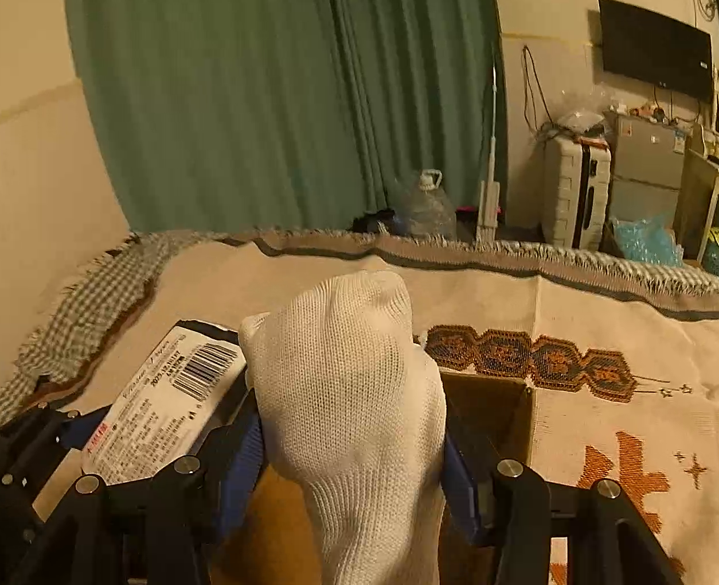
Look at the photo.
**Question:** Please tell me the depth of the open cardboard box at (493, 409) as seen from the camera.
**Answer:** About 9.1 in from the camera.

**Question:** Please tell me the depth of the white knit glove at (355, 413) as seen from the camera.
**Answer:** About 4.0 in from the camera.

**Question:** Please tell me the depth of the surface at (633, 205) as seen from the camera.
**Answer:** About 49.0 in from the camera.

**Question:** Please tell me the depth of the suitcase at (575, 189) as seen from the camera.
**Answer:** About 52.6 in from the camera.

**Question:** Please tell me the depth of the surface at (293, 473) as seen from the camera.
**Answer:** About 3.9 in from the camera.

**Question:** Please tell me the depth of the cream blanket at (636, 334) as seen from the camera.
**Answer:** About 13.3 in from the camera.

